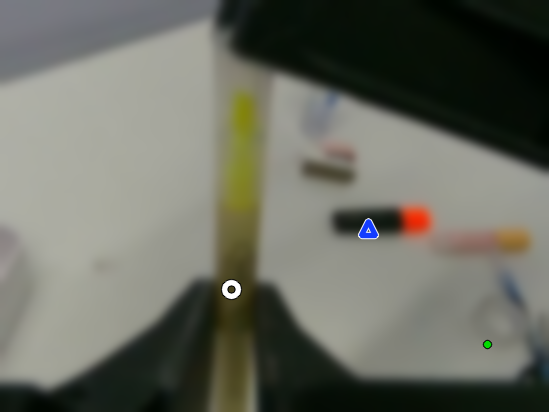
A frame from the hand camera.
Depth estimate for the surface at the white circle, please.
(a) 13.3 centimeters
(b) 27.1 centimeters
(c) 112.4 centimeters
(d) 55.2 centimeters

a

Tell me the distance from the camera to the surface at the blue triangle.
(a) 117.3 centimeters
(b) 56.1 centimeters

b

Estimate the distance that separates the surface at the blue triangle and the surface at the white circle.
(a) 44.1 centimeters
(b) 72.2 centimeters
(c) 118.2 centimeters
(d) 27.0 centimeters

a

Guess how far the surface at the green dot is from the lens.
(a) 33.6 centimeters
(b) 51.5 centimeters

b

